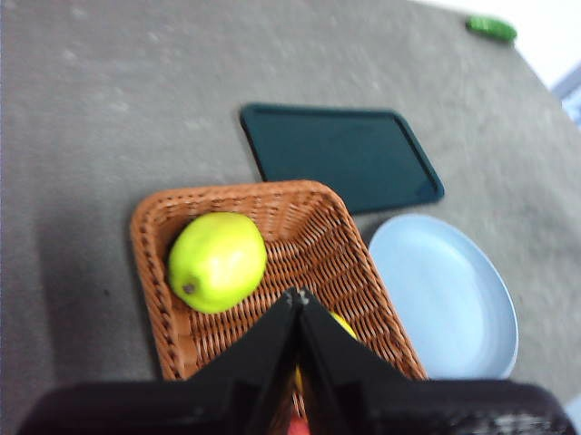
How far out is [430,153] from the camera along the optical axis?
0.62 meters

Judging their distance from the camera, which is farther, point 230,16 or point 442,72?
point 442,72

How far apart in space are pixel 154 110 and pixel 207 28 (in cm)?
17.7

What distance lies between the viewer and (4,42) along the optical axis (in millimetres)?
409

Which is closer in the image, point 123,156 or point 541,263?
point 123,156

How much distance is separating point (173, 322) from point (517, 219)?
0.55 meters

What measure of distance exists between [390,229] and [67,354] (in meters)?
0.34

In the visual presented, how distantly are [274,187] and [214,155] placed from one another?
0.11m

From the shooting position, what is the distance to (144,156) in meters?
0.41

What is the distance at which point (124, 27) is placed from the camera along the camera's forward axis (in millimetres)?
488

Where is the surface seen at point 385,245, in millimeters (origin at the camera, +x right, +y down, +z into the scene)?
(102, 31, 476)

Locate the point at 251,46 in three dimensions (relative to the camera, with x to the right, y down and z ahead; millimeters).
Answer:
(-63, -238, 573)

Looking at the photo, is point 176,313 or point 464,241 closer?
point 176,313

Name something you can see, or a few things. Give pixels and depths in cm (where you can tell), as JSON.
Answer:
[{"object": "lemon", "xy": [343, 325]}, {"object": "basket", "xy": [313, 240], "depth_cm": 41.5}]

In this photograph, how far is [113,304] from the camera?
328 millimetres

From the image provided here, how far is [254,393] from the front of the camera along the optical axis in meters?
0.07

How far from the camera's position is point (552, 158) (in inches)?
30.78

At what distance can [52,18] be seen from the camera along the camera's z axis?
1.476 ft
